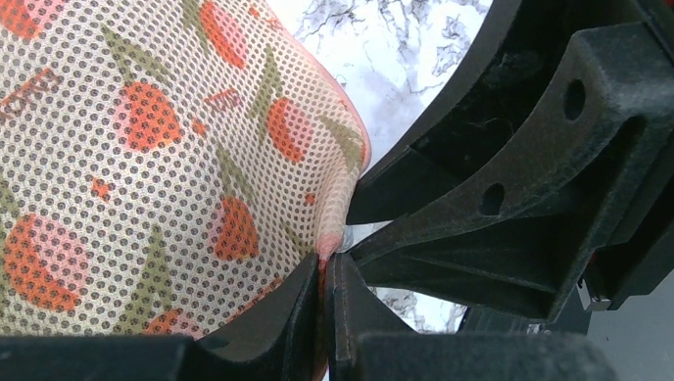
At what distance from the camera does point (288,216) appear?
16.2 centimeters
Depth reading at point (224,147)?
15.1 centimeters
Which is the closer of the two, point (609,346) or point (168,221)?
point (168,221)
